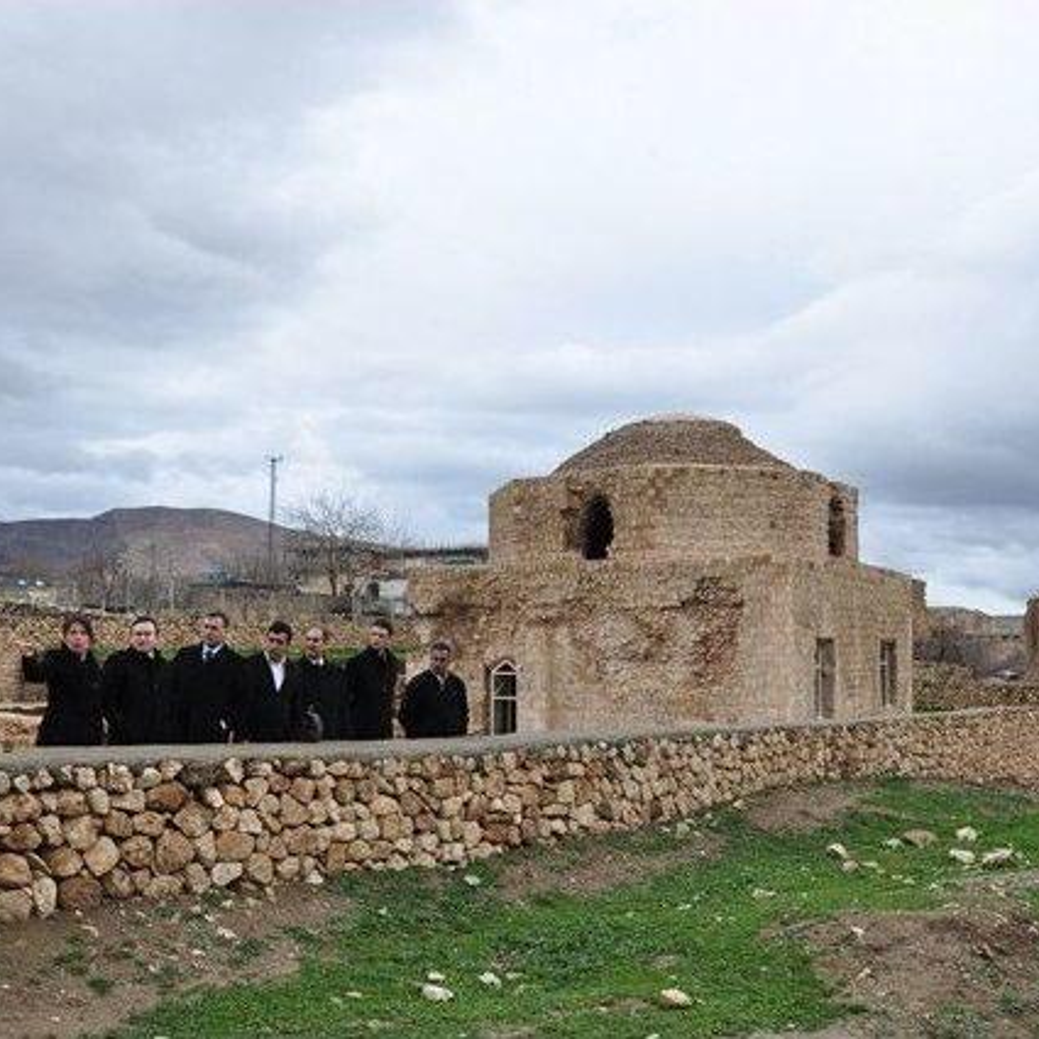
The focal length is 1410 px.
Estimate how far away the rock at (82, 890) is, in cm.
734.4
